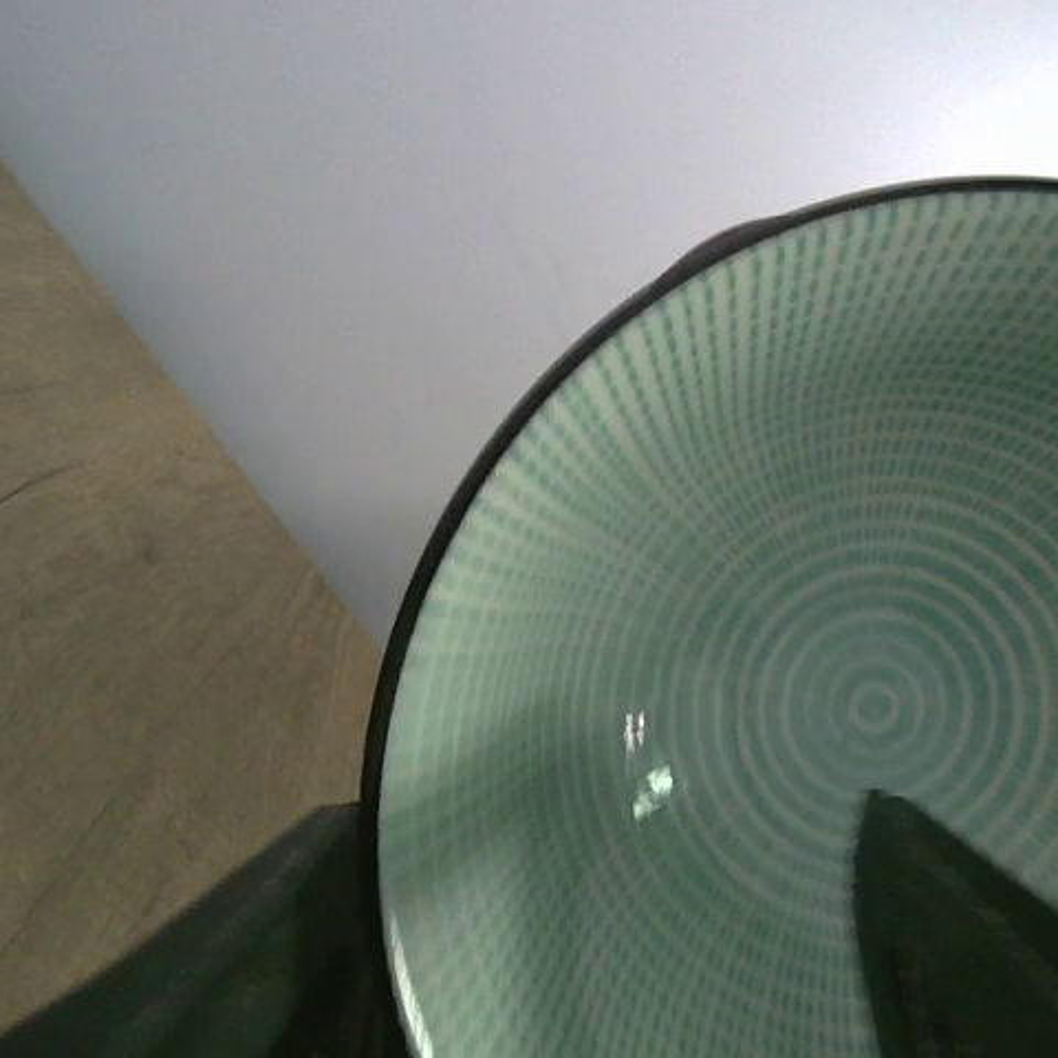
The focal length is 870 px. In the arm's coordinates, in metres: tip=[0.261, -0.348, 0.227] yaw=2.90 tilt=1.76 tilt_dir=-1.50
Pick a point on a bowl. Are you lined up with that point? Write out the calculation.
Bowl: pixel (911, 501)
Spot straight below the gripper: (614, 851)
Offset right in the picture ~ -0.012 m (as if seen from straight overhead; perspective puts the point's pixel right of the landing spot)
Offset up in the picture ~ 0.022 m
Picture right, in the arm's axes = (cos(yaw), sin(yaw)) = (cos(2.90), sin(2.90)) = (-0.971, 0.239)
Picture up, in the arm's axes = (-sin(yaw), cos(yaw)) = (-0.239, -0.971)
Move = offset right * picture right + offset up * picture up = -0.012 * (-0.971, 0.239) + 0.022 * (-0.239, -0.971) = (0.006, -0.024) m
Target = tip + move = (0.261, -0.348) + (0.006, -0.024) = (0.267, -0.372) m
Distance to move = sqrt(0.006**2 + (-0.024)**2) = 0.025 m
Lined up (within 0.02 m)? 0.025 >= 0.02, so no
